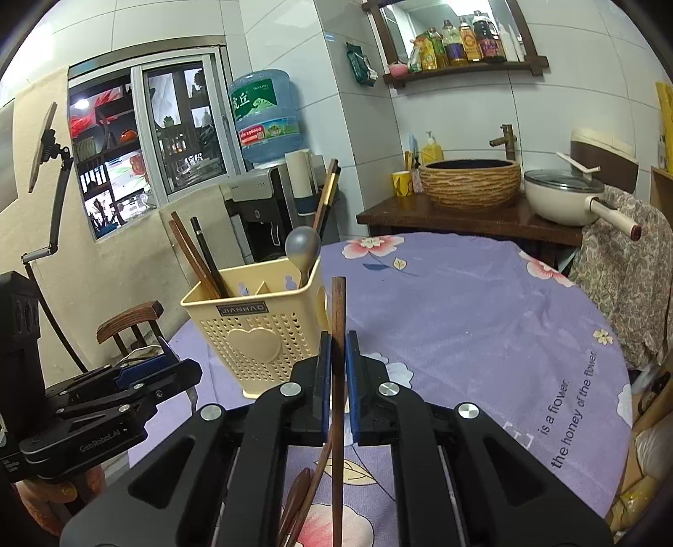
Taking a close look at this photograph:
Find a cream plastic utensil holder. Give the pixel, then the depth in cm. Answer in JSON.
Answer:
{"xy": [253, 332], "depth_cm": 23.2}

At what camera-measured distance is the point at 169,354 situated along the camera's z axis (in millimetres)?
165

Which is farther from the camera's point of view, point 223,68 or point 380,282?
point 223,68

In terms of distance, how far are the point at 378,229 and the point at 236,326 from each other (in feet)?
2.810

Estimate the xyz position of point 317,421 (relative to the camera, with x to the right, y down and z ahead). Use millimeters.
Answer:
(-6, 45, 68)

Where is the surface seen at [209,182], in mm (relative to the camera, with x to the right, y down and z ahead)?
(-577, -405, 1030)

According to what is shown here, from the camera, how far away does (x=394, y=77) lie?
2.985 feet

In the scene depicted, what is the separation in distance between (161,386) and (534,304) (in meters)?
0.450

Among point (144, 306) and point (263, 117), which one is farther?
point (263, 117)

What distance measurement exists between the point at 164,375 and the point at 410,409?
147mm

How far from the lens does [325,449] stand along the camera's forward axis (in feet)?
0.710

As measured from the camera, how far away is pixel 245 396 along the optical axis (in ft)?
0.977

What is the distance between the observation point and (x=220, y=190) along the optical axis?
3.439ft

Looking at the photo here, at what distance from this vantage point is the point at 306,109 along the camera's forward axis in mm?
933

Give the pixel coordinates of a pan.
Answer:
(564, 197)

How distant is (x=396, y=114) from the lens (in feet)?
3.569

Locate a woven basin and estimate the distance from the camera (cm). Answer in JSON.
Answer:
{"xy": [471, 180], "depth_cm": 65.9}

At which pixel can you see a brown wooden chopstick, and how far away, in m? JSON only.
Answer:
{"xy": [338, 312], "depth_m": 0.123}

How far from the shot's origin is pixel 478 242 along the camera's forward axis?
20.81 inches

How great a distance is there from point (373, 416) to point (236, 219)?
1.185m

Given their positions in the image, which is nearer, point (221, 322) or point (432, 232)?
point (221, 322)
